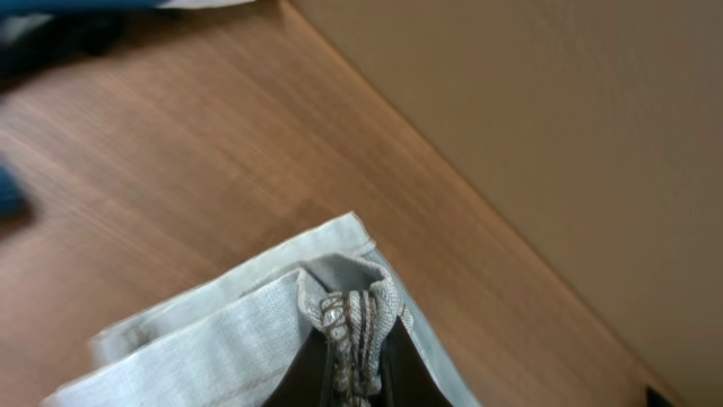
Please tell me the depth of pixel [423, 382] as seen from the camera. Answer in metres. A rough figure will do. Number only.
0.06
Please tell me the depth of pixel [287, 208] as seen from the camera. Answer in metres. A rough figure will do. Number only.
0.28
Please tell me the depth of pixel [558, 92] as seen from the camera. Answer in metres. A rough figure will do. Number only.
0.30
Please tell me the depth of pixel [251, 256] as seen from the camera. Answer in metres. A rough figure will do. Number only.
0.25
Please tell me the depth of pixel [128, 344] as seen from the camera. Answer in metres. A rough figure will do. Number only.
0.19
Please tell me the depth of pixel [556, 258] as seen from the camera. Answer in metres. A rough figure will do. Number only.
0.44
